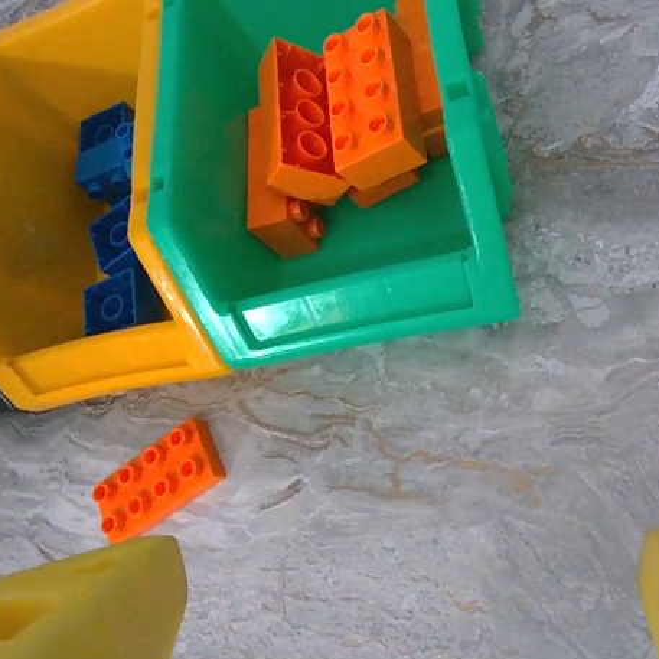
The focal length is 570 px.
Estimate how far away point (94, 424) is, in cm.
29.2
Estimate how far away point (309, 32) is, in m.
0.274
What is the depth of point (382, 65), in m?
0.216
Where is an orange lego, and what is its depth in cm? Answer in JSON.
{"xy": [159, 478], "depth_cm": 25.2}
